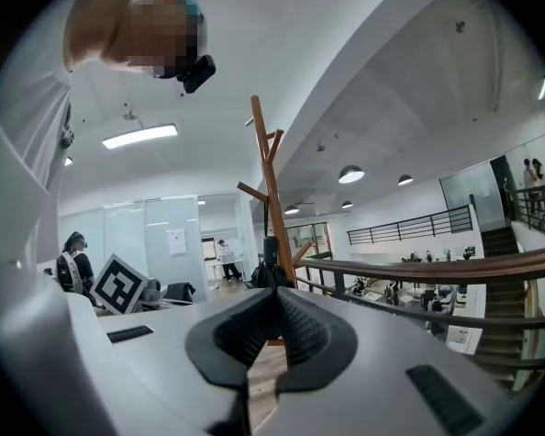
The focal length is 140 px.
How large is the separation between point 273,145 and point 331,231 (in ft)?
24.418

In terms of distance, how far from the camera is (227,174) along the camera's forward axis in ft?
10.443

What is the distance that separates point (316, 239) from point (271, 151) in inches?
288.80

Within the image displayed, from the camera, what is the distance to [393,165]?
409.9cm

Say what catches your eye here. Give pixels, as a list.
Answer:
- curved brown wooden handrail (438, 269)

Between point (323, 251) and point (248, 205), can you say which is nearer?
point (248, 205)

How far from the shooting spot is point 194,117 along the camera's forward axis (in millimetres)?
2169

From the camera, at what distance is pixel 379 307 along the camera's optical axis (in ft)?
1.769

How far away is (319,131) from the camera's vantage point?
2818 mm

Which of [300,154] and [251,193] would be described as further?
[300,154]

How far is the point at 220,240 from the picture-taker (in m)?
4.918

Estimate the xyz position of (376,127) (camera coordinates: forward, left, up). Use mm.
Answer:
(2634, -2618, 2305)

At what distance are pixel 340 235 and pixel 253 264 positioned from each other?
594.3 cm

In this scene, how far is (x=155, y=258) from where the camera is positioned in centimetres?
228.9

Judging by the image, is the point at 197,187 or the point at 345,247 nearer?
the point at 197,187

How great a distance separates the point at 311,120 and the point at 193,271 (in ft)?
10.197

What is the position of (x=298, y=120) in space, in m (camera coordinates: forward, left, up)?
(1.088, -0.231, 0.874)

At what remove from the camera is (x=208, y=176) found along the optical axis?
3.061 metres
